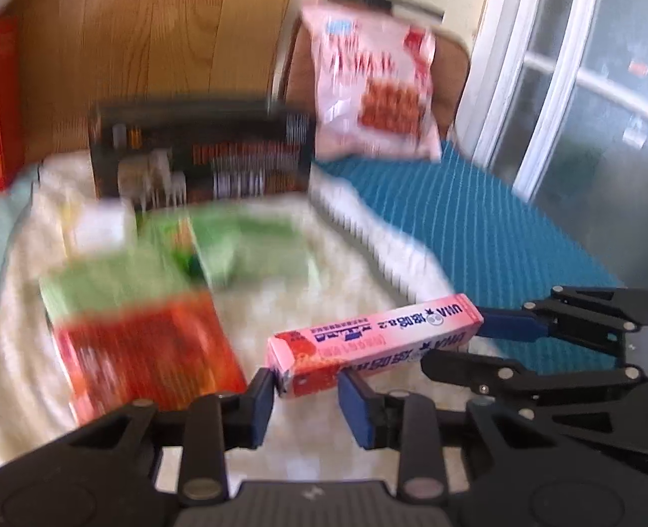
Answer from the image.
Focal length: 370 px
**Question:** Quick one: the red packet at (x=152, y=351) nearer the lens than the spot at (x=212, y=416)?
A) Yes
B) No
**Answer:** B

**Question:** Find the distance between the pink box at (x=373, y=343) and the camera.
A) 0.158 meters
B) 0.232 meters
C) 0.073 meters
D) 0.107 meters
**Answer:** A

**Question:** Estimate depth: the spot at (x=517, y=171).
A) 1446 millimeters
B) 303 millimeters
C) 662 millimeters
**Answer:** C

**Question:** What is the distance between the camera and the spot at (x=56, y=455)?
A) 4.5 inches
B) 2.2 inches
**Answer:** B

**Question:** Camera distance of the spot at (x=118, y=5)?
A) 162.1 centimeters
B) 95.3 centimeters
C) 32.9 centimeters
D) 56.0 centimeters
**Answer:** C

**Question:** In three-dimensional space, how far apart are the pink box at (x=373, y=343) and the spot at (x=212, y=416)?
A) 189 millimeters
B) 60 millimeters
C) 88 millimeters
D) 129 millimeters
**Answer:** C

